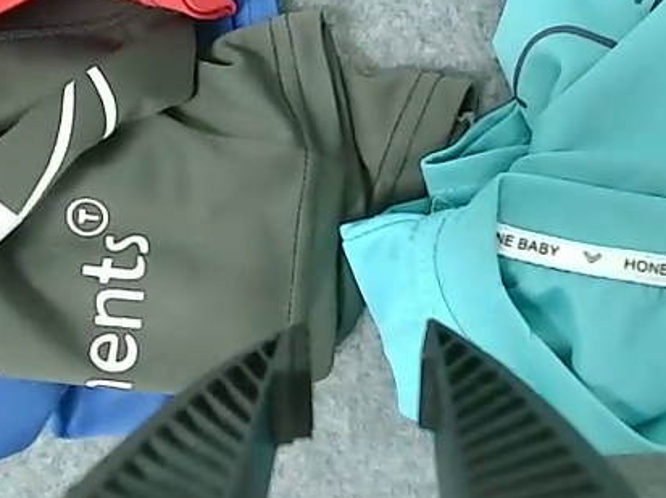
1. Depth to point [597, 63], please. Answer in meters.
0.233 meters
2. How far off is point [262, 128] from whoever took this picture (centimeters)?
23.3 centimeters
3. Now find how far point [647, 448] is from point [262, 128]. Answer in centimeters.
15.4 centimeters
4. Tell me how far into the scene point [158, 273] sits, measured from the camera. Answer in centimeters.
22.5 centimeters
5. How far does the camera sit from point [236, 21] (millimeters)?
264 millimeters
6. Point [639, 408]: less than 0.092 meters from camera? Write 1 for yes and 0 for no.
0
